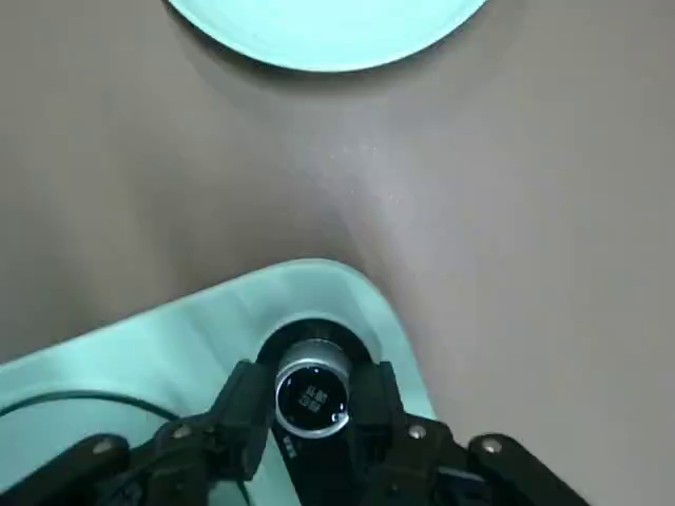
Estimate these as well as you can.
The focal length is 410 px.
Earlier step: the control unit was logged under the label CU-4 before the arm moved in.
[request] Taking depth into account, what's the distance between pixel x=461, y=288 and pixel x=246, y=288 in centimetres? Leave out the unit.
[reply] 11.9
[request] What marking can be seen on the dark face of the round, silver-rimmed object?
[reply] It has small, pale characters or symbols on it.
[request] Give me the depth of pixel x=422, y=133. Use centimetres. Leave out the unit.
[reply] 21.9
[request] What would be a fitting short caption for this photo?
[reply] Gripper over a round-topped silver knob
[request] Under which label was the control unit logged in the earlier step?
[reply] CU-4
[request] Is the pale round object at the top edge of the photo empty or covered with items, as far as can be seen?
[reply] Empty in the visible part
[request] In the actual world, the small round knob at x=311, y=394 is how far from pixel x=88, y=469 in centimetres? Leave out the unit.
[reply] 7.8
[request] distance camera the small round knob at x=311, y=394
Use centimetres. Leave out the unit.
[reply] 15.2
